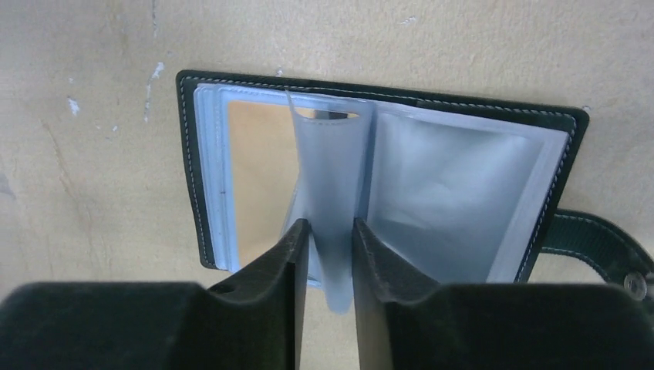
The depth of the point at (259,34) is 13.2 centimeters.
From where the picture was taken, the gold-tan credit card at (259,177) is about 15.8 centimeters away.
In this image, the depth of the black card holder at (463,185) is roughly 13.3 centimeters.
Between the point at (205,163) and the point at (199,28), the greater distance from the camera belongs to the point at (205,163).
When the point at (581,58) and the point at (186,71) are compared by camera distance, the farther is the point at (186,71).
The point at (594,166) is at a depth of 12.8 centimeters.
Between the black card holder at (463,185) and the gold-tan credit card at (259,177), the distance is 9.0 centimeters.
